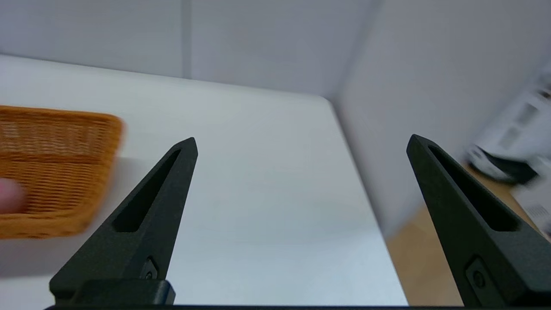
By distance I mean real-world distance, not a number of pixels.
Distance (the spot at pixel (84, 239), the spot at pixel (107, 69)): 45 cm
the spot at pixel (530, 206) vs the spot at pixel (107, 69) farther: The spot at pixel (530, 206)
depth reading for the spot at pixel (508, 145): 198 cm
depth of the spot at pixel (381, 212): 51 cm
